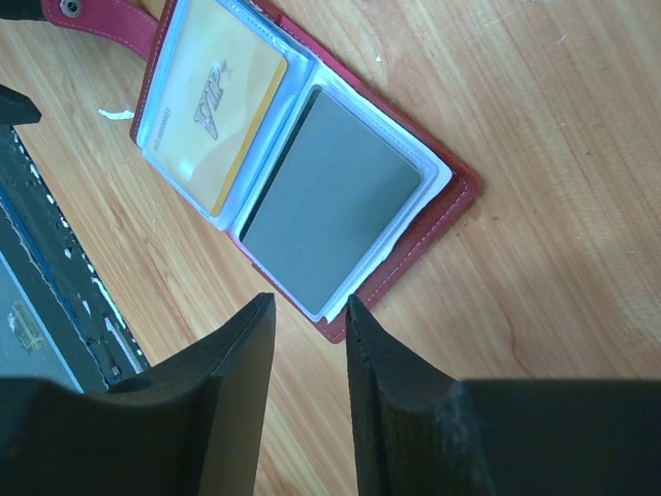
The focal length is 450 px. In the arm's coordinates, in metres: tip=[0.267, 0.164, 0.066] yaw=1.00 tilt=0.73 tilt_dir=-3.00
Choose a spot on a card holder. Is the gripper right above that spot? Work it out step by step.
Card holder: at (329, 186)
Spot straight below the gripper: (360, 264)
Gap right in the image ≈ -0.014 m
Gap up in the image ≈ 0.031 m
Image right, in the arm's axes = (cos(yaw), sin(yaw)) = (cos(1.00), sin(1.00)) = (0.540, 0.841)
Image up, in the arm's axes = (-sin(yaw), cos(yaw)) = (-0.841, 0.540)
Move = gap right · image right + gap up · image up = -0.014 · (0.540, 0.841) + 0.031 · (-0.841, 0.540) = (-0.034, 0.005) m
Goal = tip + move = (0.267, 0.164) + (-0.034, 0.005) = (0.233, 0.169) m
Distance to move = √((-0.034)² + 0.005²) = 0.034 m
Lined up (within 0.02 m)? 0.034 ≥ 0.02, so no
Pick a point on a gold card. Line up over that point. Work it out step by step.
Gold card: at (226, 71)
Spot straight below the gripper: (360, 264)
Gap right in the image ≈ -0.063 m
Gap up in the image ≈ 0.075 m
Image right, in the arm's axes = (cos(yaw), sin(yaw)) = (cos(1.00), sin(1.00)) = (0.540, 0.841)
Image up, in the arm's axes = (-sin(yaw), cos(yaw)) = (-0.841, 0.540)
Move = gap right · image right + gap up · image up = -0.063 · (0.540, 0.841) + 0.075 · (-0.841, 0.540) = (-0.097, -0.012) m
Goal = tip + move = (0.267, 0.164) + (-0.097, -0.012) = (0.170, 0.152) m
Distance to move = √((-0.097)² + (-0.012)²) = 0.098 m
Lined up already (within 0.02 m)? 0.098 ≥ 0.02, so no
